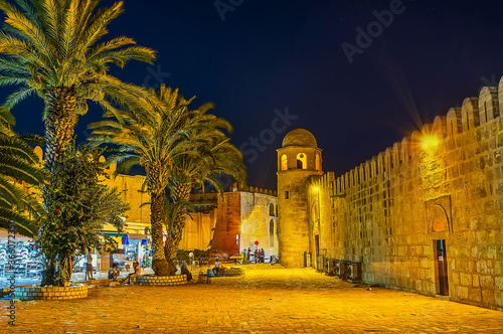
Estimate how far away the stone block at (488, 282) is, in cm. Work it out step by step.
Opposite edges: (478, 281), (495, 281)
Actual size ≈ 31.7 cm
Apparent size = 495 - 478 = 17 px
Focal length ≈ 440 px
Depth = focal length · actual size / apparent size = 440 · 31.7 / 17 = 820.5 cm
